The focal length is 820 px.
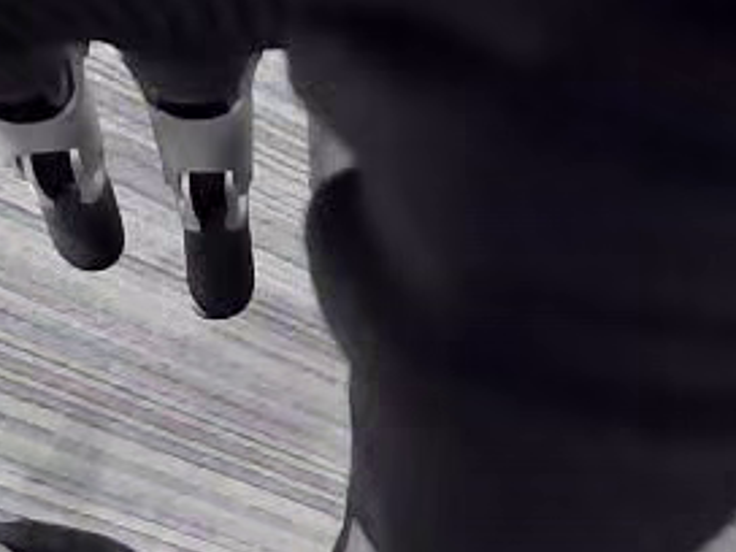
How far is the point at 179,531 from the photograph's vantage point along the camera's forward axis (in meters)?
0.547

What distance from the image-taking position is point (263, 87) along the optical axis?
613 millimetres

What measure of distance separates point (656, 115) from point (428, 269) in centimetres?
1.7

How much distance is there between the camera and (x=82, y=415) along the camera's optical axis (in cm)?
53.9

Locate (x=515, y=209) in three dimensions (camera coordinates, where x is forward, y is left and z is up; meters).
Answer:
(0.054, -0.009, 0.004)

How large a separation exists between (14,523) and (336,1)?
0.546 metres

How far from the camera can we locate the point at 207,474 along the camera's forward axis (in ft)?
1.833

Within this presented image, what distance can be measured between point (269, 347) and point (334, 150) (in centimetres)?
53.1

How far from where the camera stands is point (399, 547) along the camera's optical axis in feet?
0.243

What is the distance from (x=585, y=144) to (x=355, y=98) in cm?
1.6

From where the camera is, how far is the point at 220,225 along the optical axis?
0.626 ft

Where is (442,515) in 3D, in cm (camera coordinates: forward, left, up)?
(6.9, -0.6, -2.1)

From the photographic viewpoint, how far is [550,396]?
59 millimetres

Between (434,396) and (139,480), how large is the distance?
52.6 centimetres

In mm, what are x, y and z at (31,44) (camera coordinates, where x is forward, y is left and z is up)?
(102, 41, 27)

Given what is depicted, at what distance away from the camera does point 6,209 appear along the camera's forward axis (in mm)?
545

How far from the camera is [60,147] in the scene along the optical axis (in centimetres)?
16.2
